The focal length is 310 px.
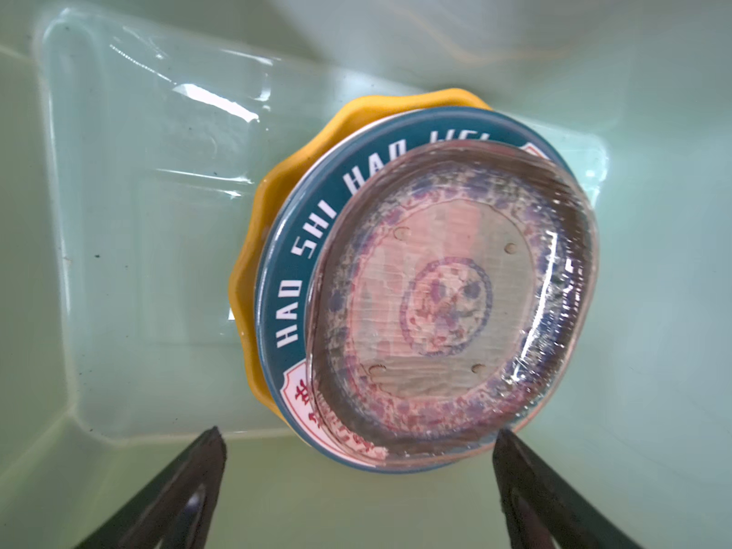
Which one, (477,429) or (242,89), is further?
(477,429)

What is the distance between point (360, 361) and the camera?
157 mm

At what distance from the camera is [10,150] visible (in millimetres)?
115

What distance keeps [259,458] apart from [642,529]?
219mm

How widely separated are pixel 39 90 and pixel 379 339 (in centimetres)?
17.9

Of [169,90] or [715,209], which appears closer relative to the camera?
[169,90]

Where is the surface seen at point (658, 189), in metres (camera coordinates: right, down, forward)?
(0.171, -0.047, 0.184)

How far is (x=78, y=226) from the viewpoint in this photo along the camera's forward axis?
140 mm

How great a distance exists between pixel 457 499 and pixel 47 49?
0.285 metres

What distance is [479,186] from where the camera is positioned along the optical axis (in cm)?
14.5

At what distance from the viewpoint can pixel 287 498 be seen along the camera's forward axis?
0.165m

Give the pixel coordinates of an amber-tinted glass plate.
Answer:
(448, 305)

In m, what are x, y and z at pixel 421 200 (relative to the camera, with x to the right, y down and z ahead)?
(0.025, -0.032, 0.141)

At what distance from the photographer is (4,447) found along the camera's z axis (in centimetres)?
12.4

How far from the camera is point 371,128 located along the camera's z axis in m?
0.125

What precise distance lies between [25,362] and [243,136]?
13.4 cm

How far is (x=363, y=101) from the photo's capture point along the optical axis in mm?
134

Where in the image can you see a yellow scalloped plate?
(249, 266)
